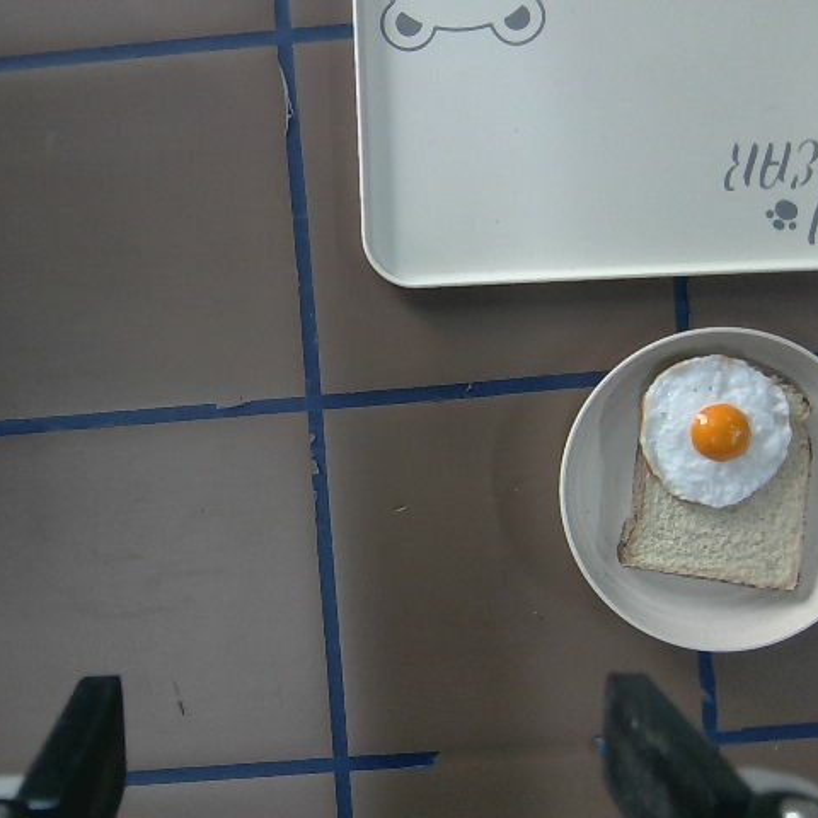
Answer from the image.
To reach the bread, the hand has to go right.
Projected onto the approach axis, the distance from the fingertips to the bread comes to 12.9 in.
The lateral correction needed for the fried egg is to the right.
